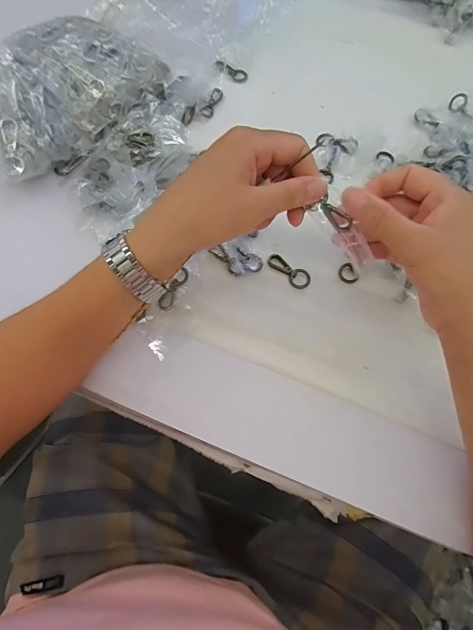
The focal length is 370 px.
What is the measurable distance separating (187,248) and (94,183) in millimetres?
191

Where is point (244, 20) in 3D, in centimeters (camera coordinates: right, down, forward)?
(1.1, -40.7, 50.8)

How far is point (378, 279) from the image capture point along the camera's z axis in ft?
1.271

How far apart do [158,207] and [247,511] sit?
81.5 cm

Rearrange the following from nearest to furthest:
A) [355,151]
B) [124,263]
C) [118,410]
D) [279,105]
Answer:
[124,263] → [118,410] → [355,151] → [279,105]

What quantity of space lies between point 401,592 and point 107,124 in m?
0.663

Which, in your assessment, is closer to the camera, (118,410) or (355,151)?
(118,410)

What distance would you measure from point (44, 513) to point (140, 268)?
32.2 centimetres

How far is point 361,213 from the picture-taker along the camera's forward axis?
0.929ft

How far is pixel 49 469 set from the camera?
44.2cm

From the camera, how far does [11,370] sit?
29.1cm

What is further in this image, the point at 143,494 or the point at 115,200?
the point at 143,494

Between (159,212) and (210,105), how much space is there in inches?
11.19

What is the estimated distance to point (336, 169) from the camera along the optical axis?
0.444 metres

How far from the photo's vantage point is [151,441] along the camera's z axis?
19.51 inches

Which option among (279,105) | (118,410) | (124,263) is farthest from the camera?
(279,105)

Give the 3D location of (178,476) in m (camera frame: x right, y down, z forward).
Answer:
(-0.080, 0.223, 0.506)

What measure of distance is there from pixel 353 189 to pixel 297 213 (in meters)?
0.050

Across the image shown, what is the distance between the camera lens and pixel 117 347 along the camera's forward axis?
0.356m

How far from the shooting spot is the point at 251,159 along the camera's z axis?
0.273 meters

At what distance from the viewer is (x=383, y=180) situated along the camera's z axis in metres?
0.306

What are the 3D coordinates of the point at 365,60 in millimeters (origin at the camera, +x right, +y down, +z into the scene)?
(181, -355, 512)
